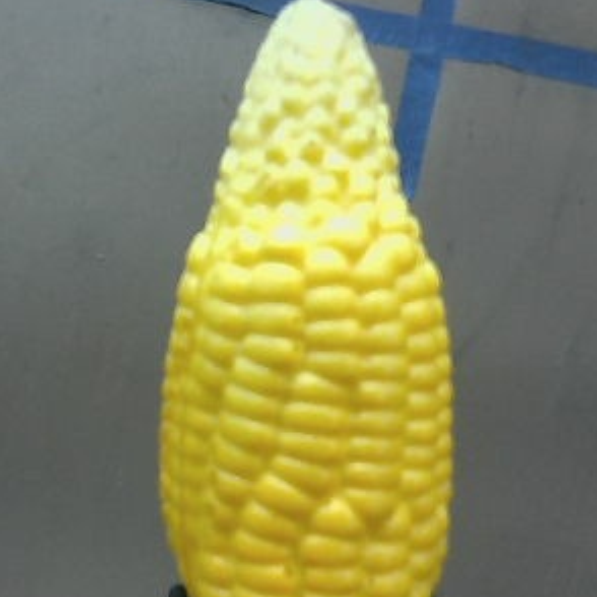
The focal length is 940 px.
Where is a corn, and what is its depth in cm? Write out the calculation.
Location: (307, 394)
Opposite edges: (163, 393), (449, 393)
Size in pixels = 449 - 163 = 286 px
Real size: about 4.1 cm
Depth = focal length * real size / size in pixels = 940 * 4.1 / 286 = 13.5 cm
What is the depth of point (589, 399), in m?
0.293
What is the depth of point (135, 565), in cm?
31.6
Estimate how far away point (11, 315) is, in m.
0.309
